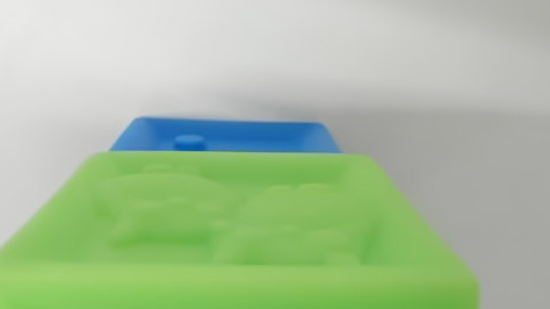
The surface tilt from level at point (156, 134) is 86 deg.
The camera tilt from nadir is 15 deg.
